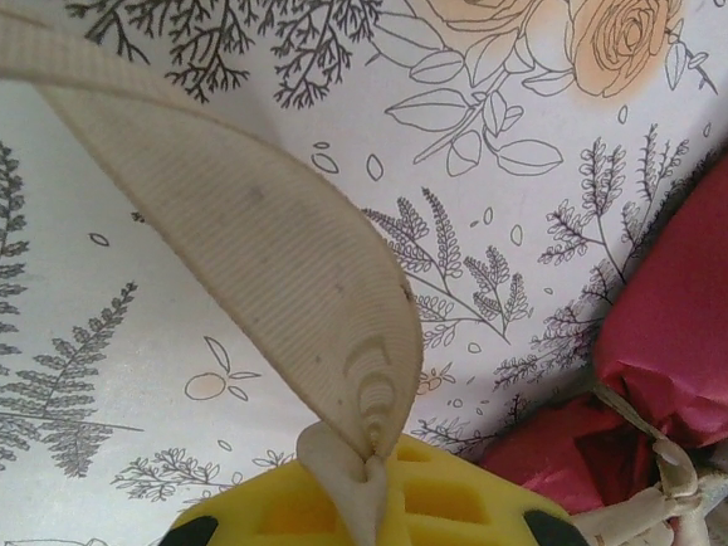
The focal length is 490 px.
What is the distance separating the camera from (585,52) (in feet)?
0.33

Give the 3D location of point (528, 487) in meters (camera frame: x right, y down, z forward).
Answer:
(0.052, 0.068, 0.153)

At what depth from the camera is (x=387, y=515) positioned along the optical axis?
0.210 ft

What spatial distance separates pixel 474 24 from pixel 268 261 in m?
0.06

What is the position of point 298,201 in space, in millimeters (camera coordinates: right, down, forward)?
(-10, -11, 76)

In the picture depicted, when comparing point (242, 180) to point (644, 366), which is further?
point (644, 366)

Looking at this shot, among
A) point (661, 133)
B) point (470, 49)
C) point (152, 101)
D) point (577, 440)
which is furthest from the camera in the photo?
point (577, 440)

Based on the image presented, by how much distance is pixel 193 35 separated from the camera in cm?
6.8

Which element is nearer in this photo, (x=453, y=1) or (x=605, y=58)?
(x=453, y=1)

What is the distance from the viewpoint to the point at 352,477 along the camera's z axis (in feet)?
0.24

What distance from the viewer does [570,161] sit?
11.6 cm

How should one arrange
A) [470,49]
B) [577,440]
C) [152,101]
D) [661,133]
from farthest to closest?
[577,440]
[661,133]
[470,49]
[152,101]

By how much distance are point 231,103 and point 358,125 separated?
0.02m

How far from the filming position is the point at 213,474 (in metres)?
0.12

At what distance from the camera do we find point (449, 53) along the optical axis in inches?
3.43

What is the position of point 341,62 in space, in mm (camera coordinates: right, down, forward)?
(-4, -34, 79)

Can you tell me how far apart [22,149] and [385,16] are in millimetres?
57

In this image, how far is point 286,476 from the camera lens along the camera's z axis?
74 mm

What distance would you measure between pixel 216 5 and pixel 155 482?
0.10 m

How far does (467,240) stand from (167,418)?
0.08 meters

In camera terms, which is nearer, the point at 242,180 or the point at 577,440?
the point at 242,180

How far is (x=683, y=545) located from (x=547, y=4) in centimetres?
15.2

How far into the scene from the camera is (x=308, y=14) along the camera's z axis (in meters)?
0.07
